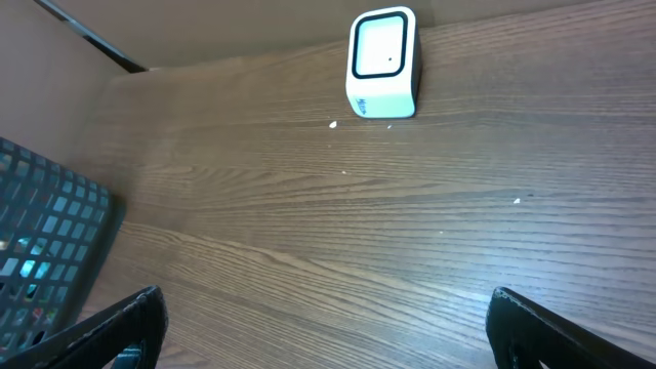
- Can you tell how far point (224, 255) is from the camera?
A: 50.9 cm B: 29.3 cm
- A
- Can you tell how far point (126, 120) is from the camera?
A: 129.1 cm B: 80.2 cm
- B
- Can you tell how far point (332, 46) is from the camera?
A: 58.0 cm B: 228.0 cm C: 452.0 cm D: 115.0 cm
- A
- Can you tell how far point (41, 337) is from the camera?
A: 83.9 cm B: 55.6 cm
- B
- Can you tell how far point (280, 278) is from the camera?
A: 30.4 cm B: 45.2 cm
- B
